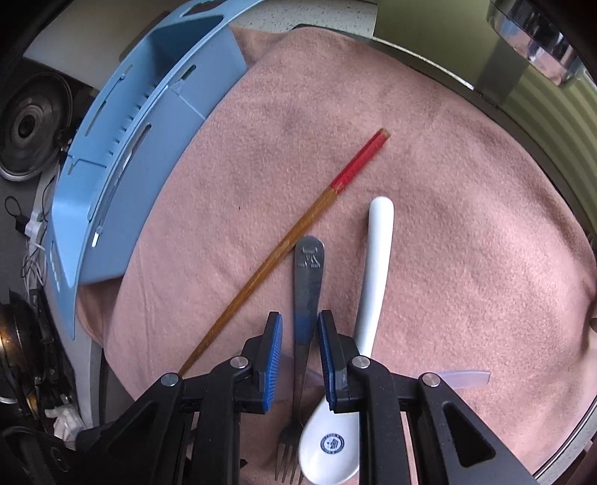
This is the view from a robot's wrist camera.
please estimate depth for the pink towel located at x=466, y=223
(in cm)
10.2
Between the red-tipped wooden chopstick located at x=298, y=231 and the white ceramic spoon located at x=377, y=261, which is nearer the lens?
white ceramic spoon
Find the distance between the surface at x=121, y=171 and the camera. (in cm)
11.7
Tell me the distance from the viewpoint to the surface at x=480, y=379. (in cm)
9.6
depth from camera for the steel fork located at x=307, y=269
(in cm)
12.1
